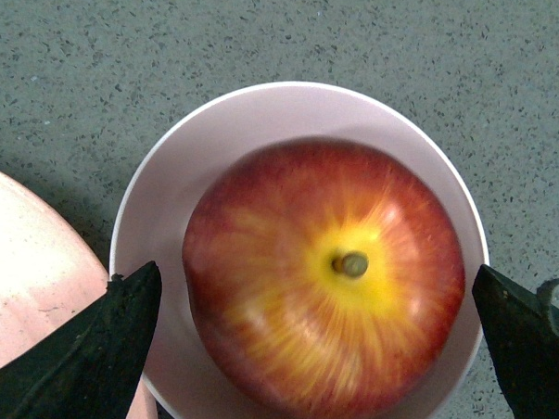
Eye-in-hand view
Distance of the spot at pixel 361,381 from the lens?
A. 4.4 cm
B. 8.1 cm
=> B
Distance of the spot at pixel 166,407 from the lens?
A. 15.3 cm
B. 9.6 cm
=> B
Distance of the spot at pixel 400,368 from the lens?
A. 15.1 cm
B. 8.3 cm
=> B
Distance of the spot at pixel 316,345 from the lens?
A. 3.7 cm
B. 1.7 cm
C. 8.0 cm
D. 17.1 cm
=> C
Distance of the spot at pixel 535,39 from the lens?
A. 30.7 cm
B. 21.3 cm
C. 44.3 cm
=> B
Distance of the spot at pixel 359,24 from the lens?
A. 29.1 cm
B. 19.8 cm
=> B
